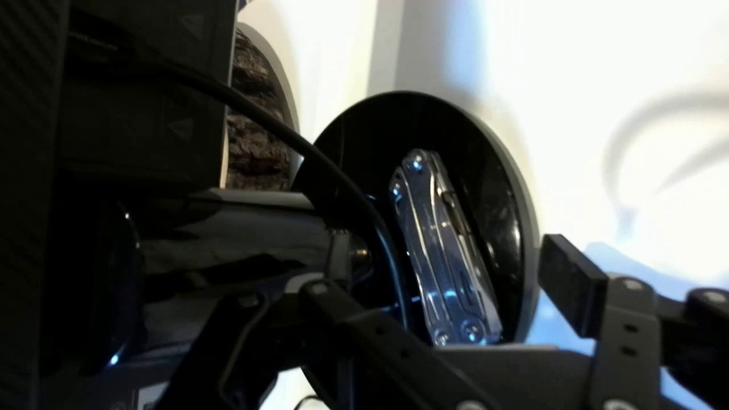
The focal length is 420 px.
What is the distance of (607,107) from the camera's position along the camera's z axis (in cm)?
18.7

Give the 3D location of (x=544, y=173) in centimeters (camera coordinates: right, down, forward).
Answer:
(8.7, -1.6, 20.4)

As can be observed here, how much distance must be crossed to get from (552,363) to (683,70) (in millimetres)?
147

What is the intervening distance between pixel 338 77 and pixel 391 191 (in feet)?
0.360

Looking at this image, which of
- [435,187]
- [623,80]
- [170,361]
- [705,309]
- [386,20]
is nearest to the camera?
[705,309]

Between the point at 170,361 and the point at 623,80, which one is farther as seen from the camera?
the point at 623,80

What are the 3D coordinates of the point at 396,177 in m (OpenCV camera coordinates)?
(0.017, -0.017, 0.242)

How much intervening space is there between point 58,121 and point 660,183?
22.4cm

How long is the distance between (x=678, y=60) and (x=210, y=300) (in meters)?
0.208

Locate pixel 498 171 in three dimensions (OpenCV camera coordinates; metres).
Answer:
(0.065, -0.017, 0.206)

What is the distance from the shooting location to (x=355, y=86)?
0.293m

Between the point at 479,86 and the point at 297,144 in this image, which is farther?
the point at 479,86

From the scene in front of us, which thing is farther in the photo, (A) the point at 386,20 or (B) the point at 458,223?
(A) the point at 386,20

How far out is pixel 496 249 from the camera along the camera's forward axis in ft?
0.674

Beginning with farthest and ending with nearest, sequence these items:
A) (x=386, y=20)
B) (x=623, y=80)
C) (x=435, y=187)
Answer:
(x=386, y=20), (x=435, y=187), (x=623, y=80)

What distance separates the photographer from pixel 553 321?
0.653 ft

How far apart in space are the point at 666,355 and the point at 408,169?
0.483 feet

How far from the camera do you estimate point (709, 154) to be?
0.163 meters

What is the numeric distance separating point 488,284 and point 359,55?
18.0cm

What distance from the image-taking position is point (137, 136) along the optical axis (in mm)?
166

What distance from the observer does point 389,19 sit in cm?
27.5

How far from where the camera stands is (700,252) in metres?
0.163

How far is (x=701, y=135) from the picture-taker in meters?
0.164
